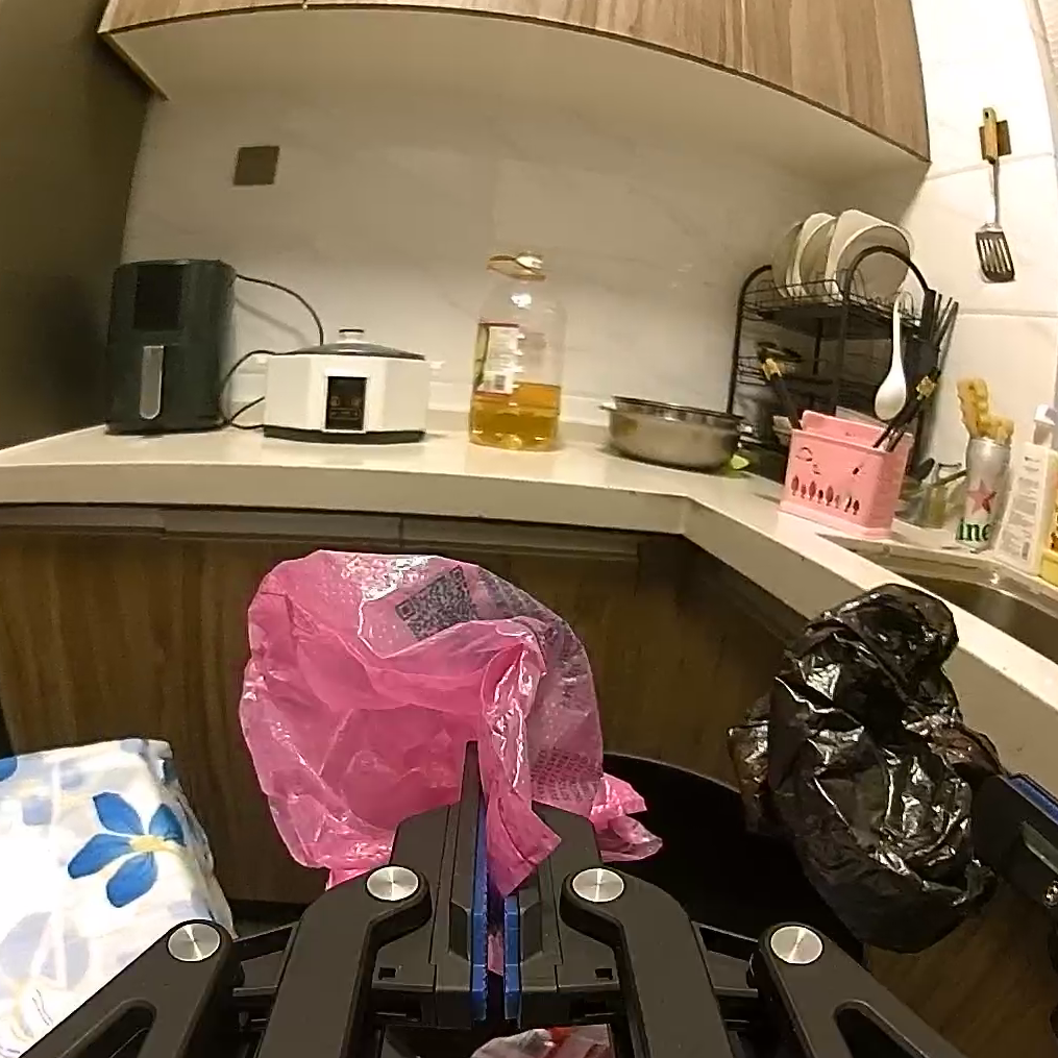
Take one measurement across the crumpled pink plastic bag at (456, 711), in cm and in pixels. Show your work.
True size ≈ 7.4 cm
Endpoints: (256, 772), (591, 671)
Apparent size = √((591 − 256)² + (772 − 671)²) = 350 px
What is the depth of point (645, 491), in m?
0.742
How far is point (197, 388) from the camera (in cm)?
92.7
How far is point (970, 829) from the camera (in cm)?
10.5
